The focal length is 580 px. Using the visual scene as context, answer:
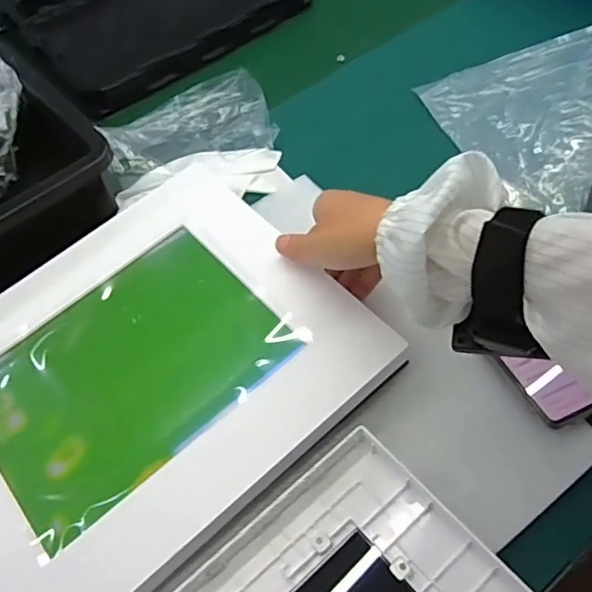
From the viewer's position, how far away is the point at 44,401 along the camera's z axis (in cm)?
40.0

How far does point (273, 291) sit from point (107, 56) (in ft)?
1.498

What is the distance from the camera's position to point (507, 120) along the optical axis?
55.3 centimetres

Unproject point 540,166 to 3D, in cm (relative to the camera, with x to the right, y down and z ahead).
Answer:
(22.1, -11.5, 52.4)

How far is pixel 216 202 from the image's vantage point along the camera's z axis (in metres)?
0.478

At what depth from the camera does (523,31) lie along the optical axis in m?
0.659

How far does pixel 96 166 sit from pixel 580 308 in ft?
1.231

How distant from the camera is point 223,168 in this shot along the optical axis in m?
0.540

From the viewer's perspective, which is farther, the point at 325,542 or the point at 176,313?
the point at 176,313

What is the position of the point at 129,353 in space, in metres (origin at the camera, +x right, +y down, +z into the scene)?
(-0.162, 0.057, 0.573)

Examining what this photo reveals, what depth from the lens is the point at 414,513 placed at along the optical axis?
1.159 ft

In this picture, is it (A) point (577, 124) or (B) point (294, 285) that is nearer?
(B) point (294, 285)

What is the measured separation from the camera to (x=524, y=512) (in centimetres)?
36.2

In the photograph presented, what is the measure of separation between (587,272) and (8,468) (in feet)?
1.175

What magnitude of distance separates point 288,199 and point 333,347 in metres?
0.170

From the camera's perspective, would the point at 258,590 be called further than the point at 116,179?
No

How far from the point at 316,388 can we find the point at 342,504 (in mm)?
76

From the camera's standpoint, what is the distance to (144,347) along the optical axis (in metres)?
0.581

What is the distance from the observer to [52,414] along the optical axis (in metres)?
0.396

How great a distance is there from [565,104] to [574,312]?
373 millimetres

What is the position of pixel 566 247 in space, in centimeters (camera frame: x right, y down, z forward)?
(12.7, -2.2, 27.1)

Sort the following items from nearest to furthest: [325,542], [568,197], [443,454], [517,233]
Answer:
[517,233] → [325,542] → [443,454] → [568,197]

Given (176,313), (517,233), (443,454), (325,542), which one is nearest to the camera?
(517,233)
